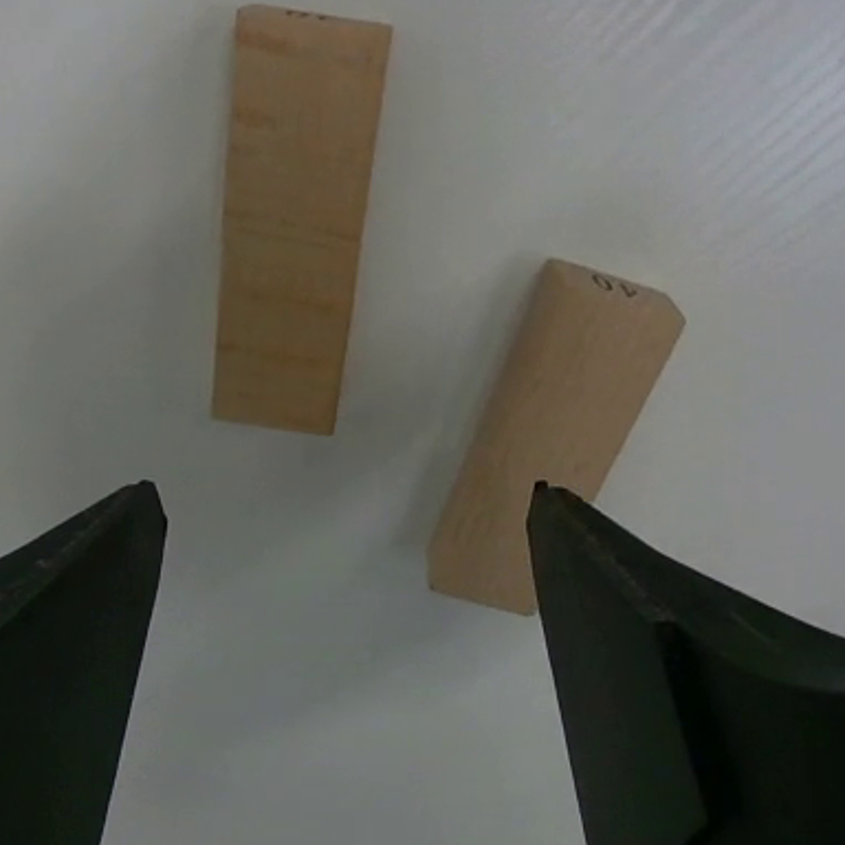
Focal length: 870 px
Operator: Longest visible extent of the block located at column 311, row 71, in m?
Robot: 0.073
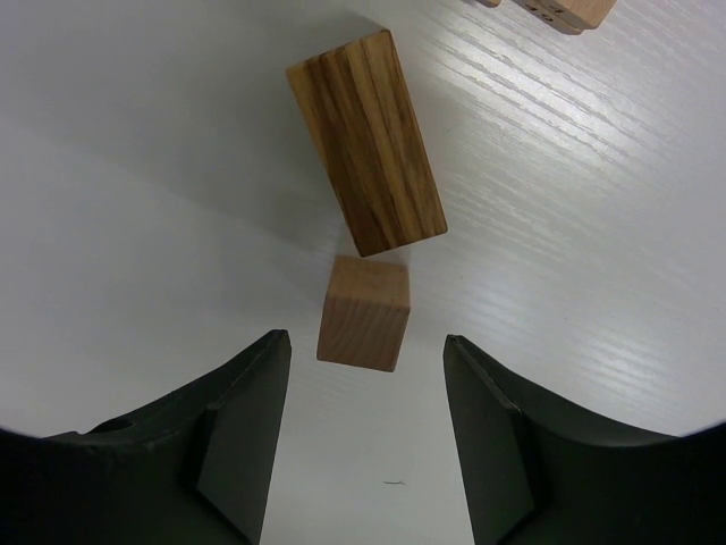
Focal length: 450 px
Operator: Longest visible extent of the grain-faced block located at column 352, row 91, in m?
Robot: 0.058
